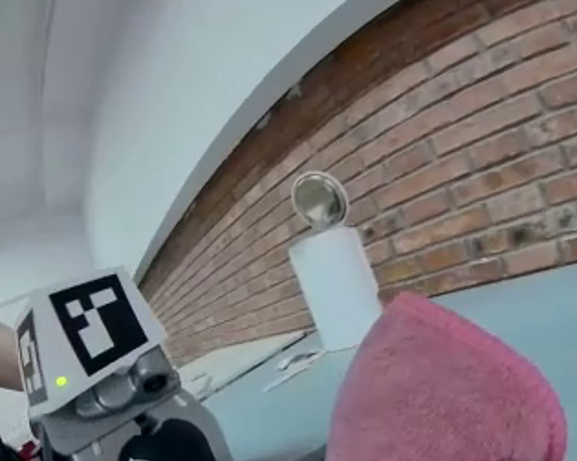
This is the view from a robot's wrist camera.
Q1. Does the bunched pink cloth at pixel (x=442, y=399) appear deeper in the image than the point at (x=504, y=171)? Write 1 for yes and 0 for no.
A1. 0

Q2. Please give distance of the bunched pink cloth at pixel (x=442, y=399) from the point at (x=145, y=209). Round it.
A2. Approximately 168 cm.

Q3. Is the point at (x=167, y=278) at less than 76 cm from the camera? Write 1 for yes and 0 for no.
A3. 0

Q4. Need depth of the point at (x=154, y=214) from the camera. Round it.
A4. Close to 142 cm.

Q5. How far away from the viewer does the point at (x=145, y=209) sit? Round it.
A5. It's about 152 cm away.

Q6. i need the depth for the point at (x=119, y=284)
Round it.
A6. I'd say 18 cm.

